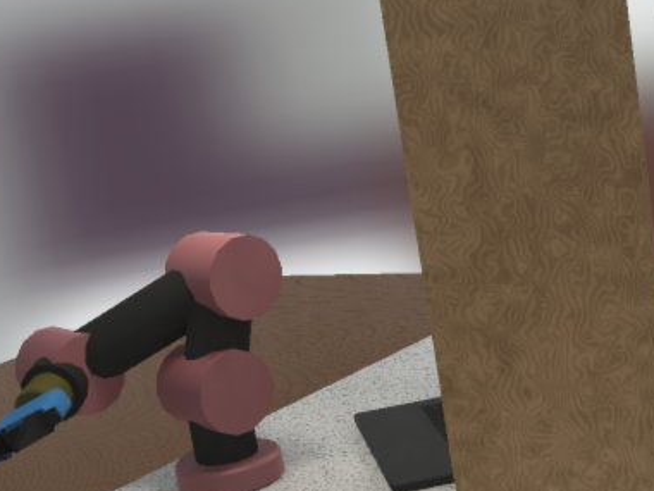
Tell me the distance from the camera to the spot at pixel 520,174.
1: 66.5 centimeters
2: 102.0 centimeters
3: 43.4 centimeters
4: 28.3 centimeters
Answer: 2: 102.0 centimeters
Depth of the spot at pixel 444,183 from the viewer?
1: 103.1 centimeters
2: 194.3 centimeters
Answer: 1: 103.1 centimeters
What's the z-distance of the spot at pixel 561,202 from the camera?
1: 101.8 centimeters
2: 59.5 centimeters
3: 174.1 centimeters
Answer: 1: 101.8 centimeters
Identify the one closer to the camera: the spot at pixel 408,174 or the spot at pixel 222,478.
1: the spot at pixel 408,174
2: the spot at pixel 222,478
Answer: 1: the spot at pixel 408,174
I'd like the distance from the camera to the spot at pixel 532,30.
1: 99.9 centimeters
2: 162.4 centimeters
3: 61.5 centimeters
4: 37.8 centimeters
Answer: 1: 99.9 centimeters
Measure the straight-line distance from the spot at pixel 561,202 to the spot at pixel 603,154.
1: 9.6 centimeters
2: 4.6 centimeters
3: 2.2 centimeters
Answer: 2: 4.6 centimeters
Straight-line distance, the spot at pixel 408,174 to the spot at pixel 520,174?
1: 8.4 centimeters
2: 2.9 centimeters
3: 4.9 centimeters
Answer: 1: 8.4 centimeters
